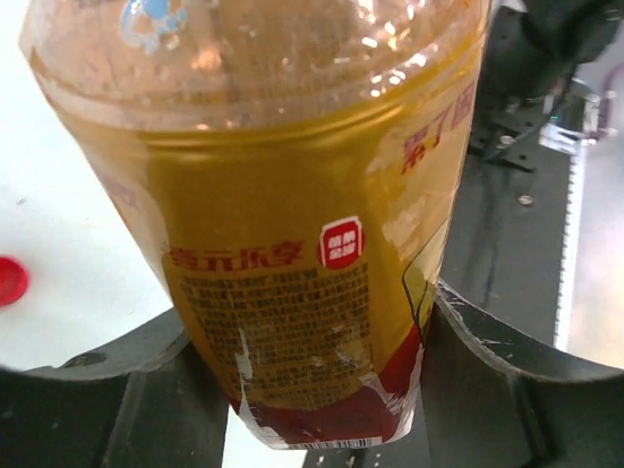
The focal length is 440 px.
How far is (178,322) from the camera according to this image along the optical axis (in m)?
0.098

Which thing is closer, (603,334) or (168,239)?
(168,239)

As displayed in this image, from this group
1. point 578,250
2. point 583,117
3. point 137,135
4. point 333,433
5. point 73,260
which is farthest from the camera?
point 583,117

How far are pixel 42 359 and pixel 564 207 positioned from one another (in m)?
0.412

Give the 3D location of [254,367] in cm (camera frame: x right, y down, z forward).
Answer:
(-1.1, 2.6, 8.8)

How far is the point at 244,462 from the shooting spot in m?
0.276

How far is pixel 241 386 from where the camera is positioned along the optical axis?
9.5cm

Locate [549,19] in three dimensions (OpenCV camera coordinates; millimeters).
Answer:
(177, -159, 313)

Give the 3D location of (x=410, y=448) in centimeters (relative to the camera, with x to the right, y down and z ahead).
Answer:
(6.5, 14.0, 28.7)

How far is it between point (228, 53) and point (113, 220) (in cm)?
30.5

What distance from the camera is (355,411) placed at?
10.6 cm

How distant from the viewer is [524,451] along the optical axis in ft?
0.197

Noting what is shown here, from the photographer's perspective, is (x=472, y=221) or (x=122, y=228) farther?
(x=472, y=221)

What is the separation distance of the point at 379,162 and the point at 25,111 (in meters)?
0.380

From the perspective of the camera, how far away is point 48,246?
0.310m

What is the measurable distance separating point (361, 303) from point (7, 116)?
14.69 inches

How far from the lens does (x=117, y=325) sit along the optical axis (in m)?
0.296

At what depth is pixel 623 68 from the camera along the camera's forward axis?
45.8cm

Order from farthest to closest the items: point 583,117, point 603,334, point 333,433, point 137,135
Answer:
point 583,117
point 603,334
point 333,433
point 137,135

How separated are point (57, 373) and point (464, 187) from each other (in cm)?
35.1

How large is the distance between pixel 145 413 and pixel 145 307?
0.251 metres

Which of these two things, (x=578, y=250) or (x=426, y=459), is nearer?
(x=426, y=459)

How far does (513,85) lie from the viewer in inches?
15.40
